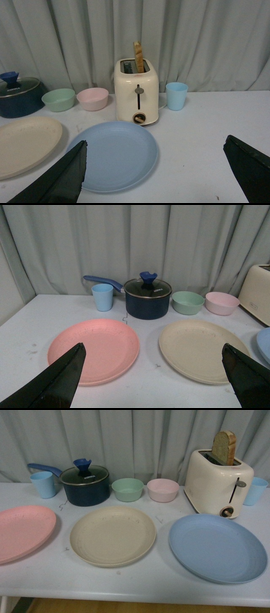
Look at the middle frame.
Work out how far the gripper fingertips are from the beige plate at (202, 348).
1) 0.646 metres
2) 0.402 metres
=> 2)
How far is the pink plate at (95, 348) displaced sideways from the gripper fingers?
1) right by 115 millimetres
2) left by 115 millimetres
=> 2)
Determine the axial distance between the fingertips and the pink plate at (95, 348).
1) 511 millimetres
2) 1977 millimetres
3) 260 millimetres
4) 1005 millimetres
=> 3)
